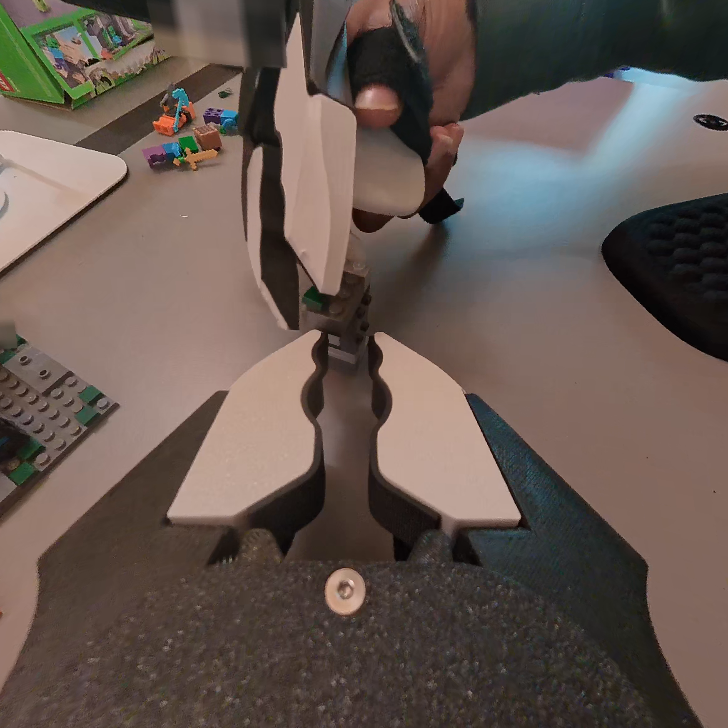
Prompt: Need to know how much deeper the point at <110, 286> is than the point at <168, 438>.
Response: 13.3 centimetres

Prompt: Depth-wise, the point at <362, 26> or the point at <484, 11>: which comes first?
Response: the point at <362, 26>

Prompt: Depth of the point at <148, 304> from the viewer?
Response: 20.3 centimetres

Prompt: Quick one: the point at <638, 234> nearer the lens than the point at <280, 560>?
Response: no

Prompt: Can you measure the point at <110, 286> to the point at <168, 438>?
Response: 19.0 centimetres

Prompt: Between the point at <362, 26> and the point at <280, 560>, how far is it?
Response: 16.6 centimetres

